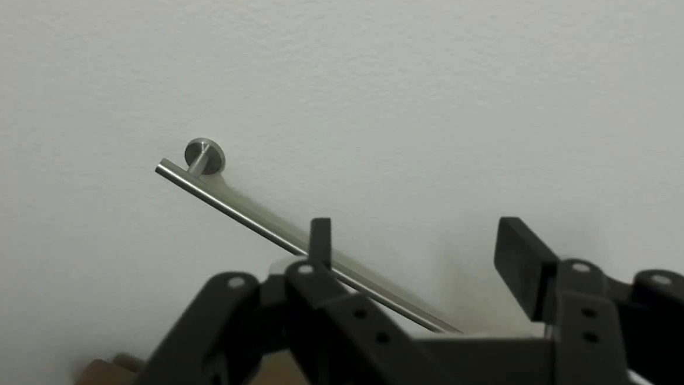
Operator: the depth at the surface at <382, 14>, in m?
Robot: The depth is 0.44 m.
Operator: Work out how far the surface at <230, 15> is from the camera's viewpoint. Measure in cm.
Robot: It's roughly 46 cm from the lens.
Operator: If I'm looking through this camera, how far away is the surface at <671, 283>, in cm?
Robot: Approximately 11 cm.
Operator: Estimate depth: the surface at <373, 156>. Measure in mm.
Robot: About 527 mm.
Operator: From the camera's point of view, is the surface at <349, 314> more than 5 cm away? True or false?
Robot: True
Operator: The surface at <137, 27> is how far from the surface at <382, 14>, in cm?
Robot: roughly 26 cm
